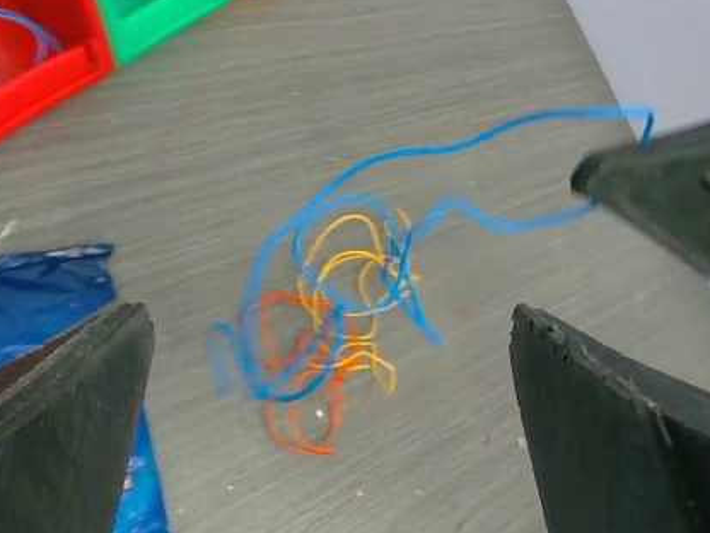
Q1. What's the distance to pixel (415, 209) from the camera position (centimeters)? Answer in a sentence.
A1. In camera coordinates, pixel (415, 209) has a depth of 58.0 cm.

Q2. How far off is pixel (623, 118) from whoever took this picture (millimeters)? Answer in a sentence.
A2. From the viewpoint of this photo, pixel (623, 118) is 777 mm away.

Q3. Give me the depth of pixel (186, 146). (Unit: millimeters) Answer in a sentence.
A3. In this image, the depth of pixel (186, 146) is roughly 491 mm.

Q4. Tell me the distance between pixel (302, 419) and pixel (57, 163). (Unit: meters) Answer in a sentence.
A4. Measured point to point, pixel (302, 419) and pixel (57, 163) are 0.241 m apart.

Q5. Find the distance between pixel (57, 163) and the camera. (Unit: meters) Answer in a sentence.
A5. The depth of pixel (57, 163) is 0.439 m.

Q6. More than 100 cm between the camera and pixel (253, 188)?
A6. No

